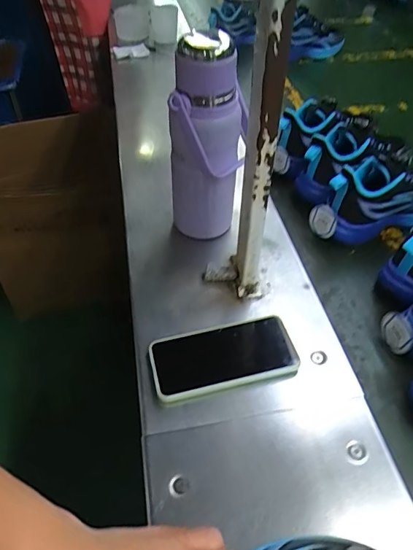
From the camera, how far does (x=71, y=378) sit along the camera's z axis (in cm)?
144.5

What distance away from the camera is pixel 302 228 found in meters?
0.687

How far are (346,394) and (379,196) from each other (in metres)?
0.295

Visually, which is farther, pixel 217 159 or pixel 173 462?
pixel 217 159

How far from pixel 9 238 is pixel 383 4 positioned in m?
1.498

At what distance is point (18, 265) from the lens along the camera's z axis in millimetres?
1220

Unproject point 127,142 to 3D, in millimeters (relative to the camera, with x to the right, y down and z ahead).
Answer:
(-231, -386, 1252)

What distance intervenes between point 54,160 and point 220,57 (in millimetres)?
1151

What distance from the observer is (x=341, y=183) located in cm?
60.2

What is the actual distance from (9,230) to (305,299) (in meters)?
0.855

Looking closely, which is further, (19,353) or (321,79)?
(19,353)

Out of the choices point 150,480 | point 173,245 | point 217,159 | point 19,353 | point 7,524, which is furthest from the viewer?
point 19,353

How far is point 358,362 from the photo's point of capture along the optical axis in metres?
0.516

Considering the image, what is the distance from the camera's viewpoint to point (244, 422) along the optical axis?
0.445m

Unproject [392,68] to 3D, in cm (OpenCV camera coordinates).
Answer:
(51.4, -56.8, 118.4)

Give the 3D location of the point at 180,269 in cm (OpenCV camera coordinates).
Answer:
(-3.7, -0.8, 60.8)

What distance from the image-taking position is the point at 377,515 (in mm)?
379

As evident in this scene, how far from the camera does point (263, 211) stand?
481 mm

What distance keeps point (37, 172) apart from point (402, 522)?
1407 millimetres

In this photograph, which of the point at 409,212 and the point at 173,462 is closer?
the point at 173,462

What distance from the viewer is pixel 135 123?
1282 millimetres

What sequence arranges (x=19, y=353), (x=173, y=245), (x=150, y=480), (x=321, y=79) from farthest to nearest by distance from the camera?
1. (x=19, y=353)
2. (x=321, y=79)
3. (x=173, y=245)
4. (x=150, y=480)

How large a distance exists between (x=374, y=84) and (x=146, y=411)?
1.148m
